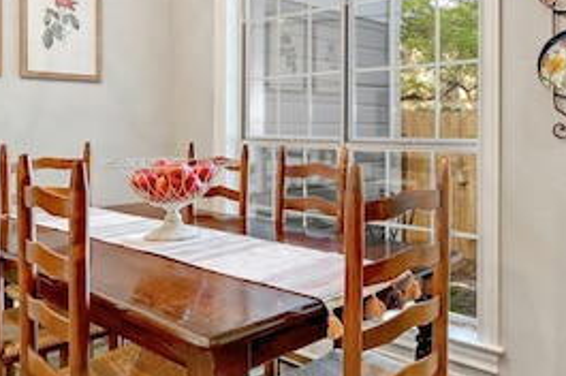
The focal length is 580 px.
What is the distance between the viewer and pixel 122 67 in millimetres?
3613

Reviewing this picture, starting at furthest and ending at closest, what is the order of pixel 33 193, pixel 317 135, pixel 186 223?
pixel 317 135
pixel 186 223
pixel 33 193

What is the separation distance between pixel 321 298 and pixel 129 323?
1.44ft

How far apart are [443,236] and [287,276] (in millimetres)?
430

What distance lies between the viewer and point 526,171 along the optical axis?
2.05m

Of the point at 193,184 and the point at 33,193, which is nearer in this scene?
the point at 33,193

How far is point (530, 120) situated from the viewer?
202 centimetres

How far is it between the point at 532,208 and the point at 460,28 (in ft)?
2.84

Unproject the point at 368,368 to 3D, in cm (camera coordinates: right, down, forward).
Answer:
(25, 49, 164)

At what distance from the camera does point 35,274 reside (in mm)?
1700

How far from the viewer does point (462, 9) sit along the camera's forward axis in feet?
7.77

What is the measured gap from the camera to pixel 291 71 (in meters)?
3.24

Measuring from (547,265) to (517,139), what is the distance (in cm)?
48

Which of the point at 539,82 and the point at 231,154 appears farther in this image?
the point at 231,154

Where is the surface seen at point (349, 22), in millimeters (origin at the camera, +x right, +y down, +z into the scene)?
(353, -854, 2860)

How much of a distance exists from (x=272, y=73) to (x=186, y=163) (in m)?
1.55

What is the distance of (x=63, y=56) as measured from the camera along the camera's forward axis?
3.35 metres

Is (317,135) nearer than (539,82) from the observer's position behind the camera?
No

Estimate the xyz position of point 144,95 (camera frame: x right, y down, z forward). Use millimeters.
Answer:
(-819, -596, 3719)

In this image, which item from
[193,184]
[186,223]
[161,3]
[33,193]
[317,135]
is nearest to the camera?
[33,193]

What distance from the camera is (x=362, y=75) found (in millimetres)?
2848

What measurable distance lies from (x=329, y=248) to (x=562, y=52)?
41.9 inches

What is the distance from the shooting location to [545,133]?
1.98 m
